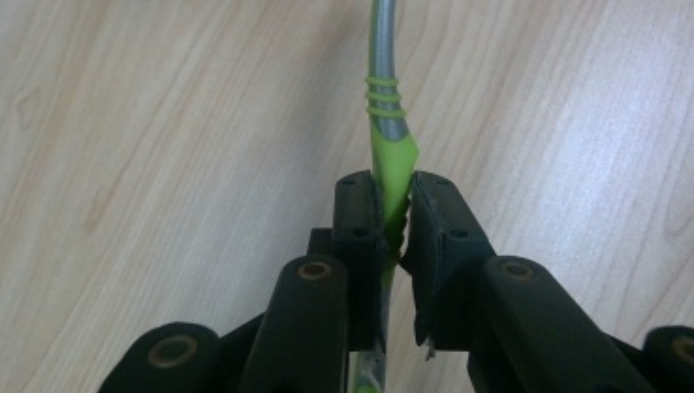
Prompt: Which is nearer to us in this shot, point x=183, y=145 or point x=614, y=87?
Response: Point x=614, y=87.

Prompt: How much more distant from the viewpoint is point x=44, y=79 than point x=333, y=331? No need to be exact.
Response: 142 millimetres.

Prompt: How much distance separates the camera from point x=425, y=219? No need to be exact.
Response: 88 millimetres.

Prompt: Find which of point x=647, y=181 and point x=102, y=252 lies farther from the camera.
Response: Point x=102, y=252.

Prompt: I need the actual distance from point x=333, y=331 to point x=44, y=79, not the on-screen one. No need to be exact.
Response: 218 millimetres.

